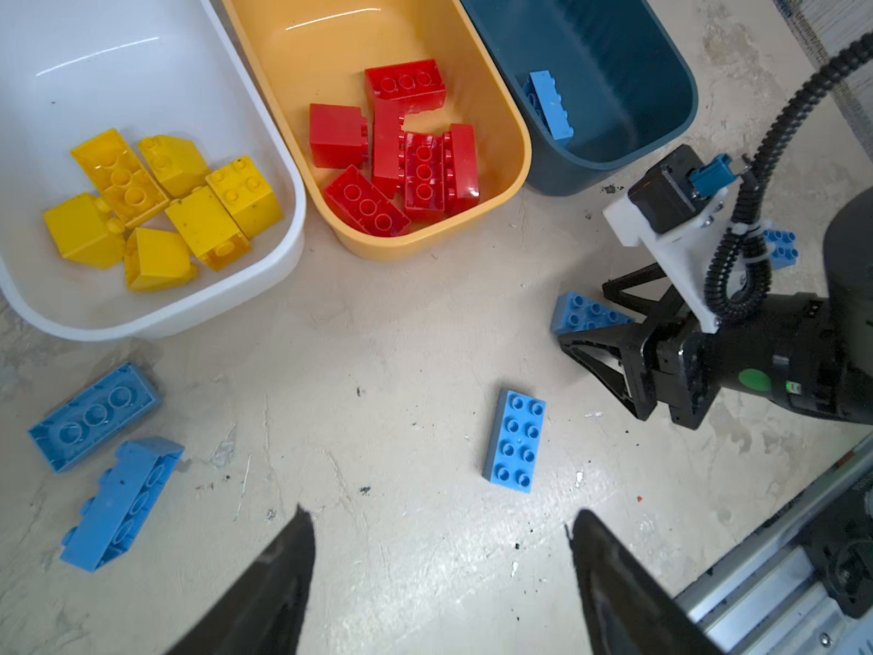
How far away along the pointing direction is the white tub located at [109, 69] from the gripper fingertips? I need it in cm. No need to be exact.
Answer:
Roughly 27 centimetres
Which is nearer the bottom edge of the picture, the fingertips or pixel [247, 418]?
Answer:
The fingertips
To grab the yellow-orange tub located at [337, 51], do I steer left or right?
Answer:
Left
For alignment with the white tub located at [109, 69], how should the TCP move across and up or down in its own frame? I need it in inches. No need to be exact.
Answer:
Left by 10 inches; up by 5 inches
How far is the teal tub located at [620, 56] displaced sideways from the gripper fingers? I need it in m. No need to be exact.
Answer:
Right by 0.17 metres
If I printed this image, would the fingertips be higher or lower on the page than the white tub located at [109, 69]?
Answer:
Lower
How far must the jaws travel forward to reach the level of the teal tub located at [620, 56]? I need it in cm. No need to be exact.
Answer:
Roughly 38 centimetres
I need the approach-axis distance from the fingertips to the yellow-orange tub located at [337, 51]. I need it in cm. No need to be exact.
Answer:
Roughly 32 centimetres
